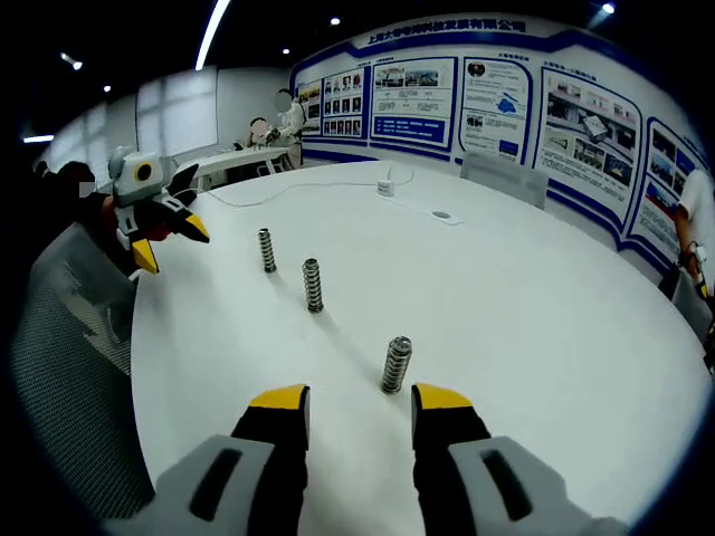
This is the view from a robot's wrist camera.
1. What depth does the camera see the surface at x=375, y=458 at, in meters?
0.124m
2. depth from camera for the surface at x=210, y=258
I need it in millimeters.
319mm
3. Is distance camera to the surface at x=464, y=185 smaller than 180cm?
yes
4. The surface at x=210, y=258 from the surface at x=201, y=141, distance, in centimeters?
459.1cm
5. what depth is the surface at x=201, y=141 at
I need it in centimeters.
308.0cm
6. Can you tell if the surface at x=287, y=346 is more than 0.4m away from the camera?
no
